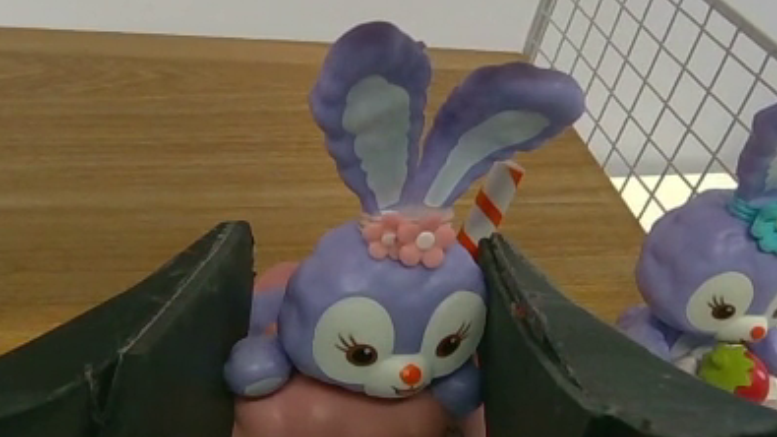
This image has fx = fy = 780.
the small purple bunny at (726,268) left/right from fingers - Right by 2.8 in.
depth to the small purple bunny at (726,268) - 6.0 in.
